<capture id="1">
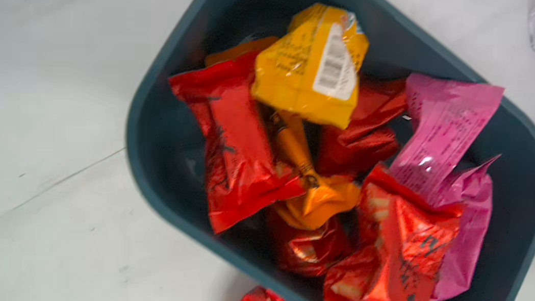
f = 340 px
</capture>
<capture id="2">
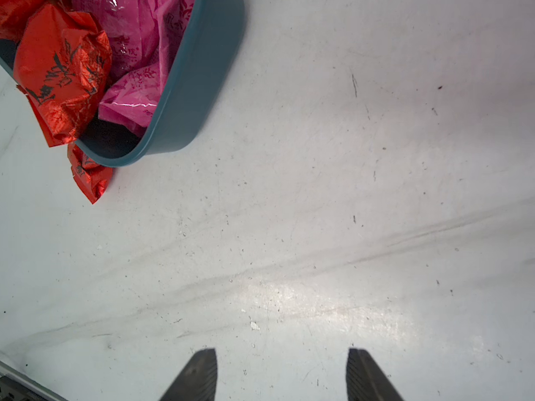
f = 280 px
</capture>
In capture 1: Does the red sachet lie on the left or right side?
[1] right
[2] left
1
